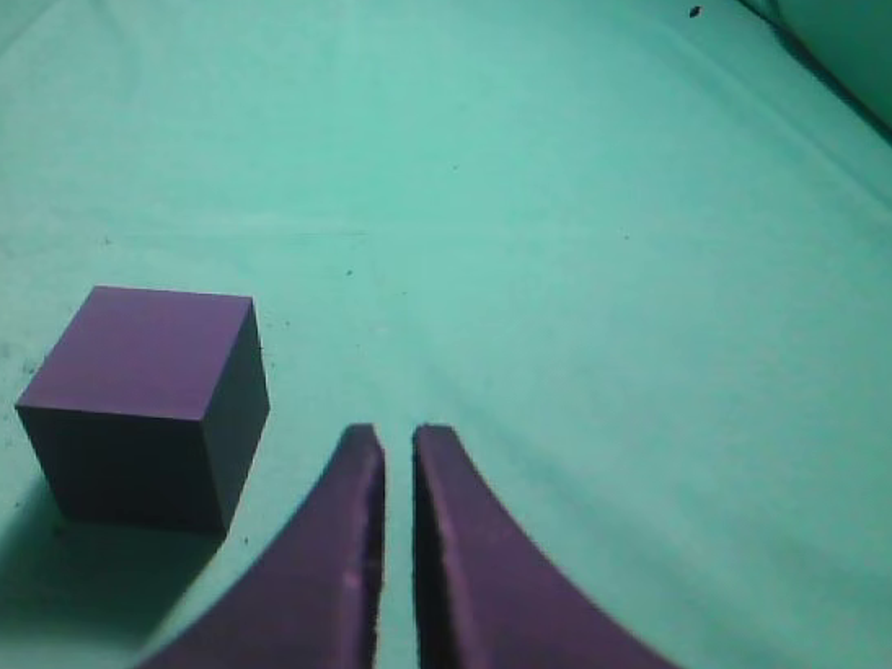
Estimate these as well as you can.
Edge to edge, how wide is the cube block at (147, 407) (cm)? 8 centimetres.
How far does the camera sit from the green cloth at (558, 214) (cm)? 39 centimetres.
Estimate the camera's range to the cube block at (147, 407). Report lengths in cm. 22 centimetres.
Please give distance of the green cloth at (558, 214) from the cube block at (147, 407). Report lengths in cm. 23 centimetres.
